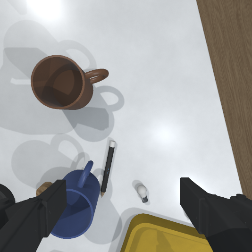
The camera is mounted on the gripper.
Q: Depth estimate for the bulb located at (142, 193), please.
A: Its depth is about 317 mm.
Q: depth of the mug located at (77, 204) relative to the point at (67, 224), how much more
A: Just about 52 mm.
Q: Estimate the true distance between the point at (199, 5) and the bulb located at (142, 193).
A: Around 1153 mm.
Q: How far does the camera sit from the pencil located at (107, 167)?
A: The pencil located at (107, 167) sits about 320 mm away.
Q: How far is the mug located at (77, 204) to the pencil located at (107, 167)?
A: That's roughly 99 mm.
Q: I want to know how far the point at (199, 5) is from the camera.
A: Roughly 978 mm from the viewpoint.
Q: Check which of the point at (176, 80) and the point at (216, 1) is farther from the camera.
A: The point at (216, 1) is the more distant one.
